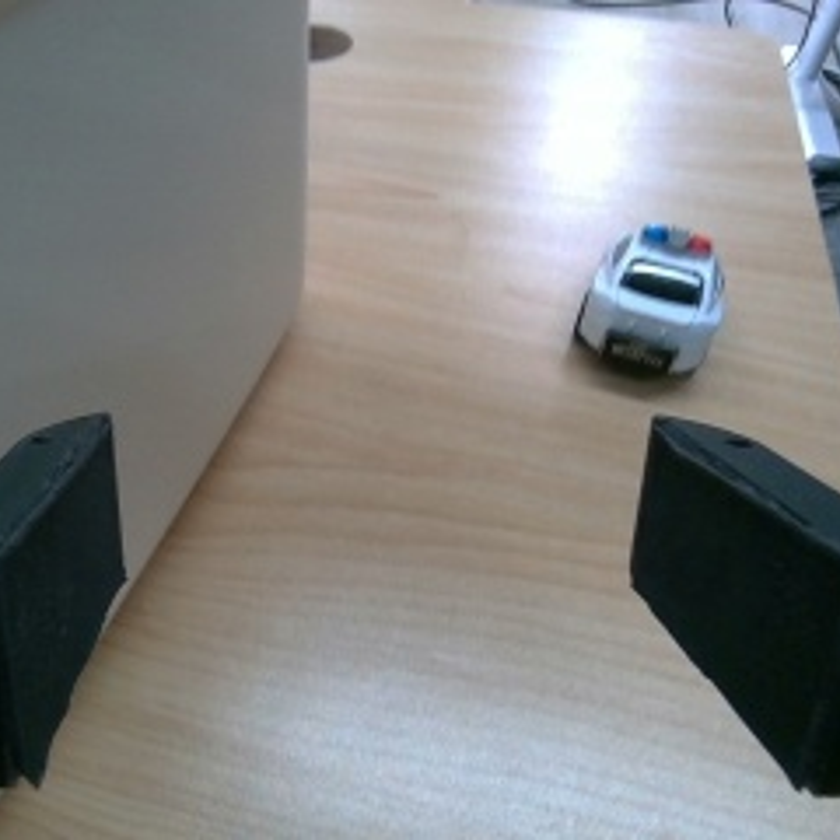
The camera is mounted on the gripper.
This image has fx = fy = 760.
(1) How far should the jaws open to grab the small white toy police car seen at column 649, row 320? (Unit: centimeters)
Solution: 4 cm
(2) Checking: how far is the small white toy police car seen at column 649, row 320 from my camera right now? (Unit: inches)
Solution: 9 in
